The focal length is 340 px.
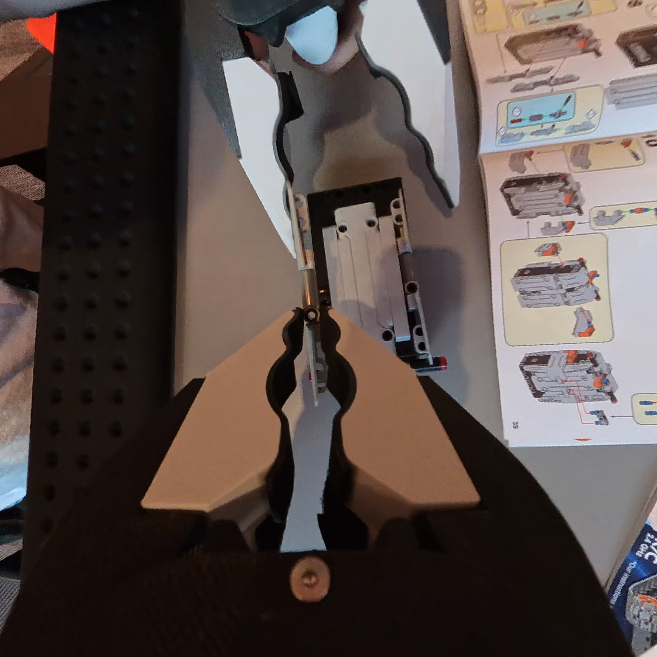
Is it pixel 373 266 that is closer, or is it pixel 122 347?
pixel 373 266

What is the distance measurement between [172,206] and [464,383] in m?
0.239

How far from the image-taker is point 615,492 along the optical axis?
0.653 feet

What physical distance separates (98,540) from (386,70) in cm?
19.4

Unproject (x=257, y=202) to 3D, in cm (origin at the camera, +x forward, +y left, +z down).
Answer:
(24.9, 5.2, -9.0)

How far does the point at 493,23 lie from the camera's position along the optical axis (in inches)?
9.35

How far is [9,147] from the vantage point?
391mm

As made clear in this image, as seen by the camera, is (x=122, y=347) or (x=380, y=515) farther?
(x=122, y=347)

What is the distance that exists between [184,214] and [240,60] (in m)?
0.122

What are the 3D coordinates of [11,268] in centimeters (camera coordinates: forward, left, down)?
(25.8, 24.7, -4.7)

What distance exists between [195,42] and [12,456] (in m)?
0.343

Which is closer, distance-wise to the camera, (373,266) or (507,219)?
(373,266)

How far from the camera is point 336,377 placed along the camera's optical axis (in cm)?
10.4

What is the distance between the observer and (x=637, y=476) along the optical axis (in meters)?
0.199

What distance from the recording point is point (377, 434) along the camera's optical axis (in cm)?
7.8

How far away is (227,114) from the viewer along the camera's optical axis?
17.2 cm

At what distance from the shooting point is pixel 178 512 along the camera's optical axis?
61 mm
